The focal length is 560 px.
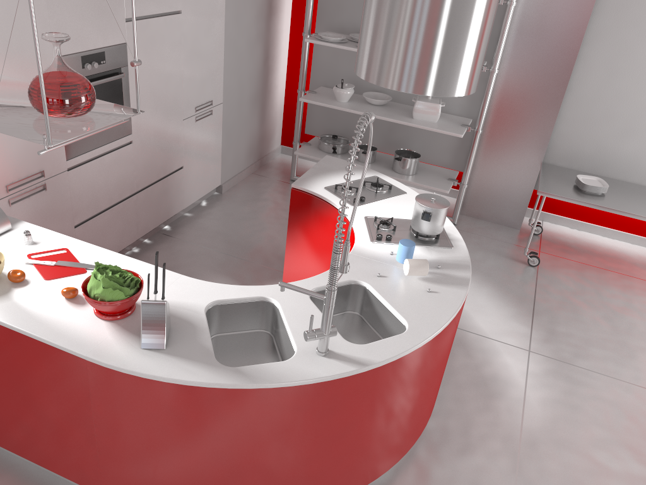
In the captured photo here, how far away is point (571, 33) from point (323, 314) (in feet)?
12.0

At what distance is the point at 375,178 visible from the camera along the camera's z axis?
370 cm

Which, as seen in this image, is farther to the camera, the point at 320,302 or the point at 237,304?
the point at 320,302

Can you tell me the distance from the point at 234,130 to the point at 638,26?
3417 millimetres

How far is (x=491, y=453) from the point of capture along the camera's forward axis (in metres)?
2.95

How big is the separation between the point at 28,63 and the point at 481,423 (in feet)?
10.1

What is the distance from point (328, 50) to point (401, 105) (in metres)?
0.89

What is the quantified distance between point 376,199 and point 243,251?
141 centimetres

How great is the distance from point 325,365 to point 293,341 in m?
0.17

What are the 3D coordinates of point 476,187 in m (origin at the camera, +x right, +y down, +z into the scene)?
(1.45, -0.52, 5.27)

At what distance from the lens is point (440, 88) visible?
105 inches

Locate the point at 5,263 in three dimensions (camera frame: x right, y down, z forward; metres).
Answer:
(-1.37, 0.09, 2.42)

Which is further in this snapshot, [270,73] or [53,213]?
[270,73]

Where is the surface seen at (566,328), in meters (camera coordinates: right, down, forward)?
(1.74, 0.61, 4.01)

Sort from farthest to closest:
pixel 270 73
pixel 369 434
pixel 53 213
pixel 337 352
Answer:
pixel 270 73 → pixel 53 213 → pixel 369 434 → pixel 337 352

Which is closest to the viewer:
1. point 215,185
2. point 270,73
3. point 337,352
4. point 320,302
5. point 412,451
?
point 337,352

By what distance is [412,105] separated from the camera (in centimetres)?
523

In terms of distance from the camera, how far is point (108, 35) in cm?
333

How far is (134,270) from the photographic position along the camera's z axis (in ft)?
8.16

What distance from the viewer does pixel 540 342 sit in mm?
3824

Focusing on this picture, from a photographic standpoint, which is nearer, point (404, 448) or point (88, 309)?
point (88, 309)

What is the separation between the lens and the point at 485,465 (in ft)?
9.43

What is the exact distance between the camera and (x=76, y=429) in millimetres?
2239
